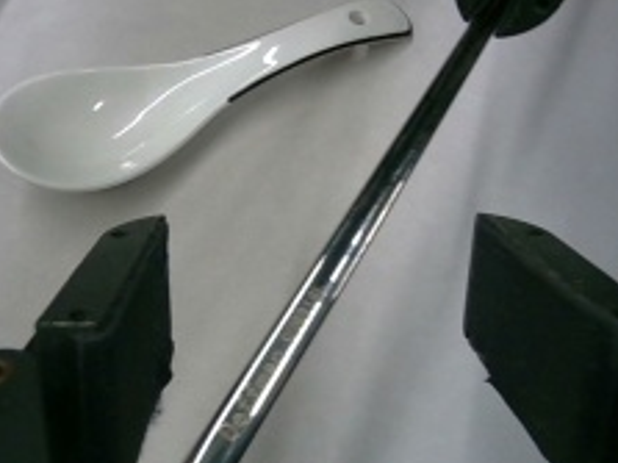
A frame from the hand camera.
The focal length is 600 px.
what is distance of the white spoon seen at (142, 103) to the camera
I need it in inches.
6.9
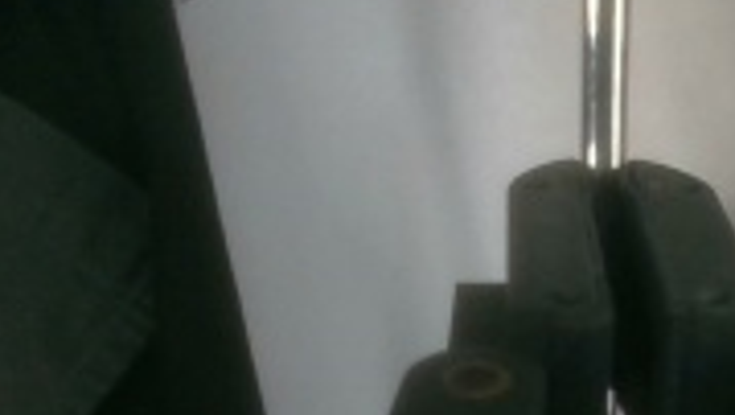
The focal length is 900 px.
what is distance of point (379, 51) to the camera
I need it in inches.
6.9
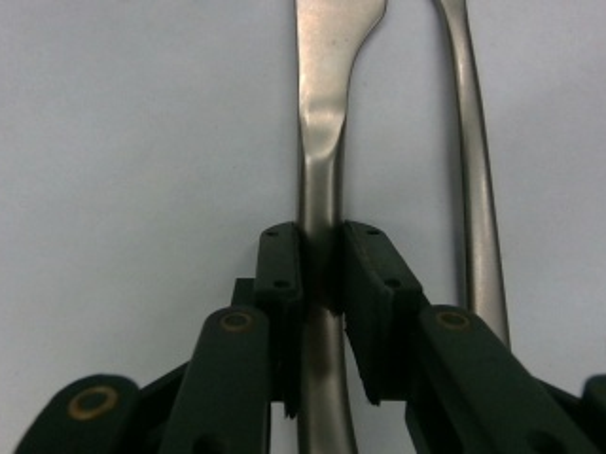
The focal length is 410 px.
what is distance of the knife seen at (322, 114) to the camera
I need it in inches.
4.0
